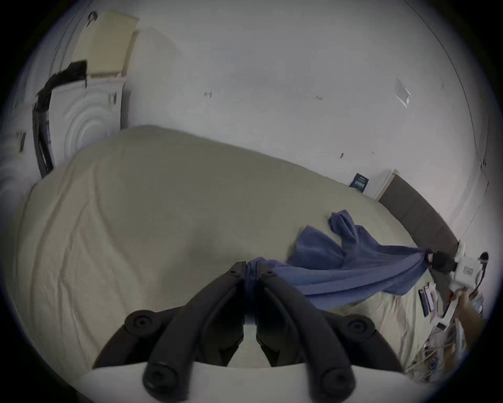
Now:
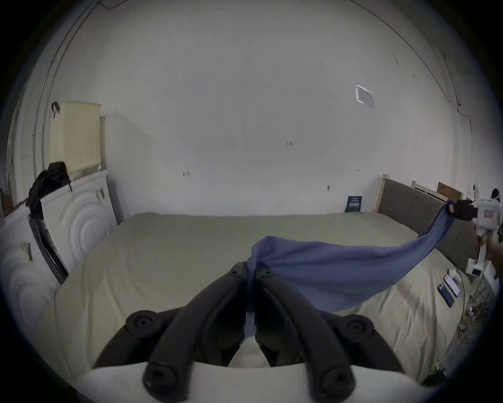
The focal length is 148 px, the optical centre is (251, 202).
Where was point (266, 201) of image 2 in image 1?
[279, 143]
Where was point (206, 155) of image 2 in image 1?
[235, 80]
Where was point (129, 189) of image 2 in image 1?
[143, 99]
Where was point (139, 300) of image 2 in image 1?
[121, 185]
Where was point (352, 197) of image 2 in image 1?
[360, 176]
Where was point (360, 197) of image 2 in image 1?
[366, 180]
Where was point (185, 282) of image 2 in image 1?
[180, 177]
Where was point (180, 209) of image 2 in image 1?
[190, 127]
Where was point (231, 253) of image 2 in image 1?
[236, 169]
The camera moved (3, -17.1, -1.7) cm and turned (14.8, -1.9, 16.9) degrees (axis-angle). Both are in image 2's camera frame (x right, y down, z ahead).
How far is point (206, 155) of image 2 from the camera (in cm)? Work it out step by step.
Same point in image 1: (235, 80)
Lens distortion: too large to triangulate
Estimated depth ~ 83.2 cm
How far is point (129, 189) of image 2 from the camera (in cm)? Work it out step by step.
Same point in image 1: (143, 99)
Lens distortion: too large to triangulate
Estimated depth ~ 83.7 cm
